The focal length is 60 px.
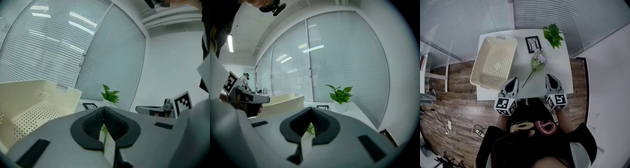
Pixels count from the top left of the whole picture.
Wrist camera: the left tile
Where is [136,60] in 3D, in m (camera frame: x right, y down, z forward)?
(0.584, -0.428, 0.931)

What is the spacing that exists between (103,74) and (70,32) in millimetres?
565

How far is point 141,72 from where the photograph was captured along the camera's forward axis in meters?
1.07

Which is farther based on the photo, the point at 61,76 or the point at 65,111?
the point at 61,76

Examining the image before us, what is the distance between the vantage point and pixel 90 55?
528mm

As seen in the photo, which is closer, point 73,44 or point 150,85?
point 73,44

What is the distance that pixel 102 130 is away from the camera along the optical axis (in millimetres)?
253

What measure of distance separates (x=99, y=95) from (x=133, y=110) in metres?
0.82

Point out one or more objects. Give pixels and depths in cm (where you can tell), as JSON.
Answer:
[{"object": "basket", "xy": [4, 95]}, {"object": "potted plant", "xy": [110, 95], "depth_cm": 50.7}]

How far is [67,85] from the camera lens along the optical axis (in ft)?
1.57

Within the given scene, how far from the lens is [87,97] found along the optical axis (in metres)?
0.60

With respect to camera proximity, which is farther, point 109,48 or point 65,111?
point 109,48

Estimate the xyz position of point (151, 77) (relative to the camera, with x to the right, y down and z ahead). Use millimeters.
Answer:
(890, -112, 915)

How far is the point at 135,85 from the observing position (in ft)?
3.38

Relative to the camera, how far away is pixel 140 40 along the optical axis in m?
0.94

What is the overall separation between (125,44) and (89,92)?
83.6 centimetres

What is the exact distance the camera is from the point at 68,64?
445 millimetres

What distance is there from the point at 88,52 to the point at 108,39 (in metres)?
0.31
